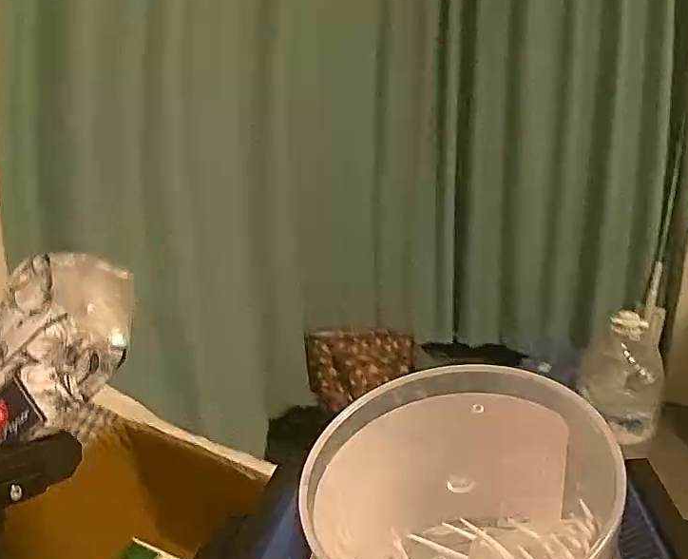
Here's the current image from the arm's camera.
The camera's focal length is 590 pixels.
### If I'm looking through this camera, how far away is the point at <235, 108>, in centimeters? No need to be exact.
Approx. 127 centimeters

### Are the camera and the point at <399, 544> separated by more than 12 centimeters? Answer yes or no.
No

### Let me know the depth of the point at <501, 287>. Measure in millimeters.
Approx. 2160 millimeters

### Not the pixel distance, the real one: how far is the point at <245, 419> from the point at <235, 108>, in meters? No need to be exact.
Approx. 0.74 meters

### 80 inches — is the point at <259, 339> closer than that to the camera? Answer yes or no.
Yes

